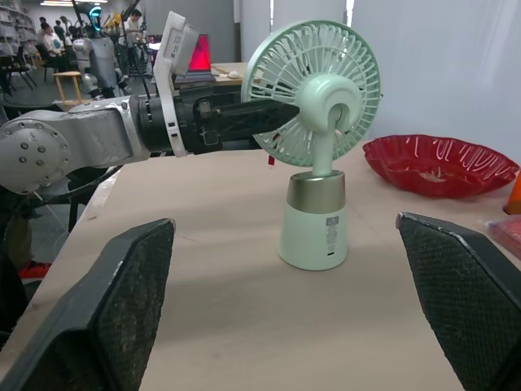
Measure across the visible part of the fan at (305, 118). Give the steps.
Actual size ≈ 23.6 cm
Endpoints: (278, 246), (326, 21)
Size in the image = √((326 − 278)² + (246 − 21)²) = 230 px
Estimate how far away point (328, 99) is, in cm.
27.5
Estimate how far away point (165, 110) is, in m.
0.26
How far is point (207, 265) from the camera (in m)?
0.35
